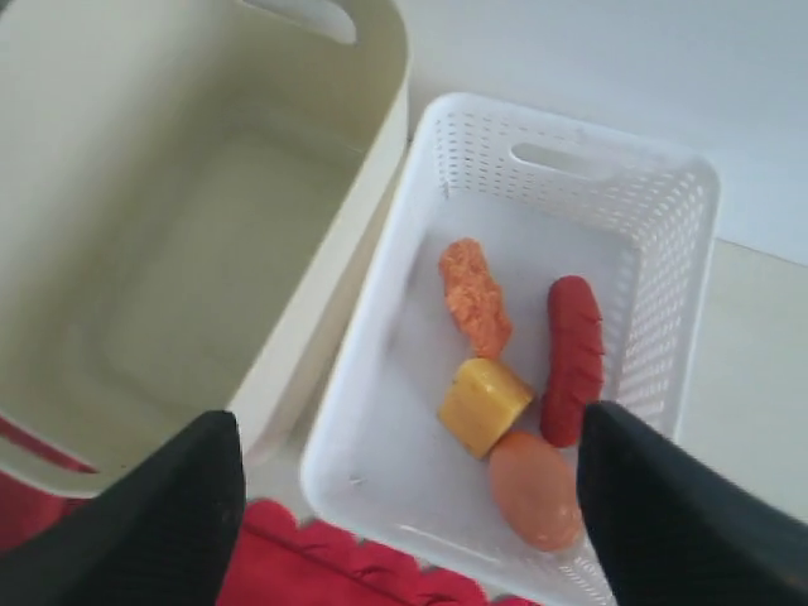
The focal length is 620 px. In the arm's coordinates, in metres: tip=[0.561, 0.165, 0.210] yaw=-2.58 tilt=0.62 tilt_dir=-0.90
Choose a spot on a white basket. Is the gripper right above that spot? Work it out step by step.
White basket: pixel (407, 423)
Where the gripper would land: (426, 447)
Gap right in the picture ~ -0.011 m
Gap up in the picture ~ 0.013 m
Picture right, in the arm's axes = (cos(yaw), sin(yaw)) = (cos(-2.58), sin(-2.58)) = (-0.846, -0.533)
Picture up, in the arm's axes = (-sin(yaw), cos(yaw)) = (0.533, -0.846)
Move = gap right * picture right + gap up * picture up = -0.011 * (-0.846, -0.533) + 0.013 * (0.533, -0.846) = (0.016, -0.005) m
New position = tip + move = (0.561, 0.165) + (0.016, -0.005) = (0.577, 0.160) m
Length of the move = sqrt(0.016**2 + (-0.005)**2) = 0.017 m
Lined up (within 0.02 m)? 0.017 < 0.02, so yes
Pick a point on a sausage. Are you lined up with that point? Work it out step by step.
Sausage: pixel (575, 355)
Where the gripper would land: (426, 447)
Gap right in the picture ~ 0.081 m
Gap up in the picture ~ 0.050 m
Picture right, in the arm's axes = (cos(yaw), sin(yaw)) = (cos(-2.58), sin(-2.58)) = (-0.846, -0.533)
Picture up, in the arm's axes = (-sin(yaw), cos(yaw)) = (0.533, -0.846)
Move = gap right * picture right + gap up * picture up = 0.081 * (-0.846, -0.533) + 0.050 * (0.533, -0.846) = (-0.042, -0.085) m
New position = tip + move = (0.561, 0.165) + (-0.042, -0.085) = (0.519, 0.080) m
Length of the move = sqrt((-0.042)**2 + (-0.085)**2) = 0.095 m
Lined up (within 0.02 m)? 0.095 >= 0.02, so no
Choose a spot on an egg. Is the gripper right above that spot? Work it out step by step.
Egg: pixel (537, 490)
Where the gripper would land: (426, 447)
Gap right in the picture ~ 0.054 m
Gap up in the picture ~ -0.019 m
Picture right, in the arm's axes = (cos(yaw), sin(yaw)) = (cos(-2.58), sin(-2.58)) = (-0.846, -0.533)
Picture up, in the arm's axes = (-sin(yaw), cos(yaw)) = (0.533, -0.846)
Move = gap right * picture right + gap up * picture up = 0.054 * (-0.846, -0.533) + (-0.019) * (0.533, -0.846) = (-0.056, -0.013) m
New position = tip + move = (0.561, 0.165) + (-0.056, -0.013) = (0.505, 0.152) m
Length of the move = sqrt((-0.056)**2 + (-0.013)**2) = 0.057 m
Lined up (within 0.02 m)? 0.057 >= 0.02, so no
